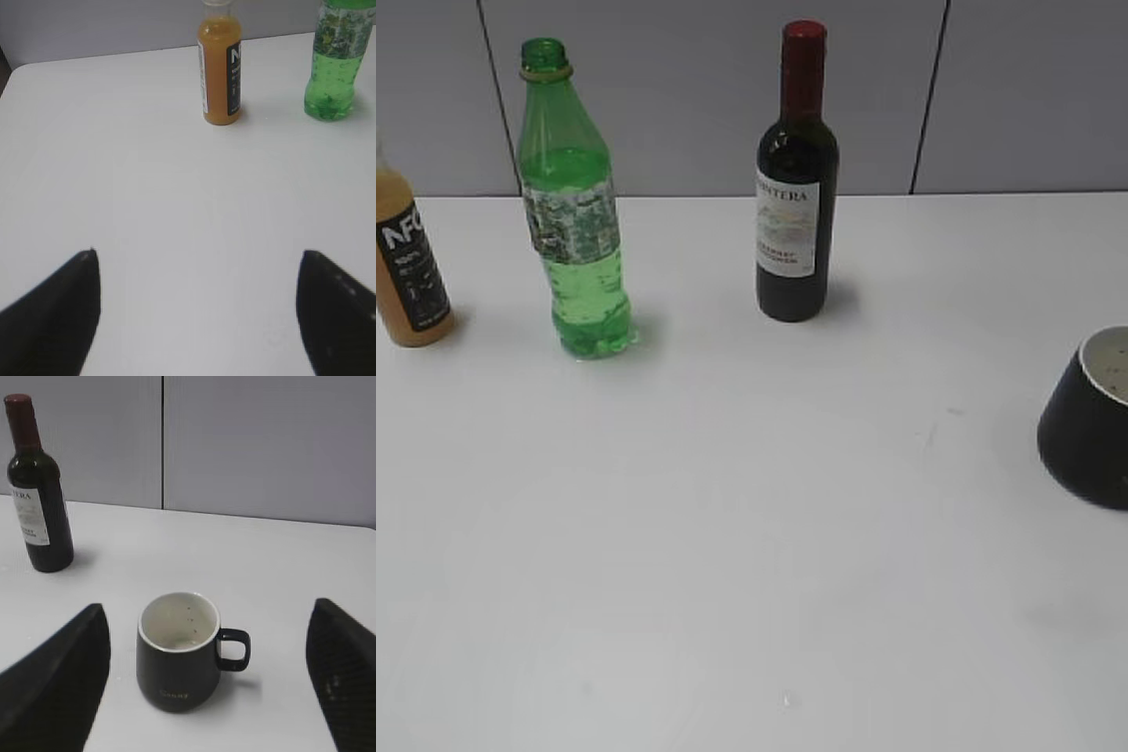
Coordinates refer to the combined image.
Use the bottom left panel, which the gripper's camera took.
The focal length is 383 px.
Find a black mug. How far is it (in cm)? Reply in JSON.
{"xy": [183, 651], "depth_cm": 33.6}
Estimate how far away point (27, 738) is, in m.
0.068
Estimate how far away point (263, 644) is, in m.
0.458
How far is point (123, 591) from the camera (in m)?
0.511
